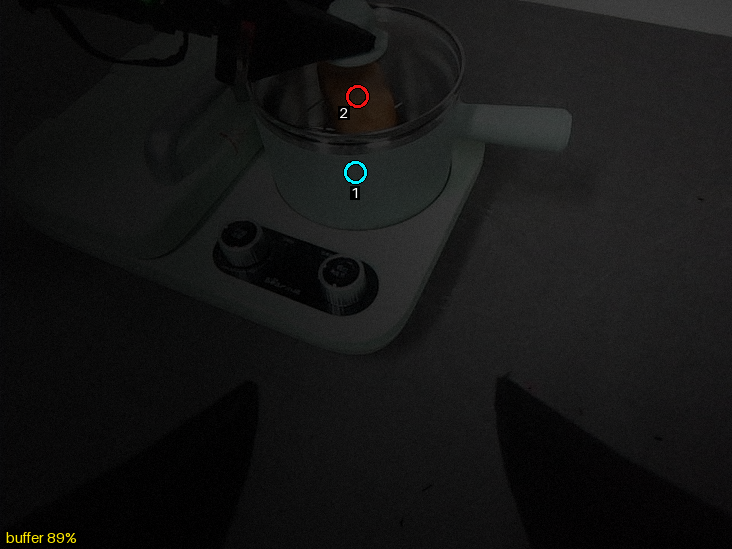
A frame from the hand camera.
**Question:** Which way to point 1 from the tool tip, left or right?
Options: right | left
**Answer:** left

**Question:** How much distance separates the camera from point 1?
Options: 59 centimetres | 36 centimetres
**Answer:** 36 centimetres

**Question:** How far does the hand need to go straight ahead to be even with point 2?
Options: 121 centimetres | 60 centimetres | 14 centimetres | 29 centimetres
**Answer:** 29 centimetres

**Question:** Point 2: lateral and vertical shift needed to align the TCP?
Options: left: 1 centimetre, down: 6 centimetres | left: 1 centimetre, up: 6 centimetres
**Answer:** left: 1 centimetre, up: 6 centimetres

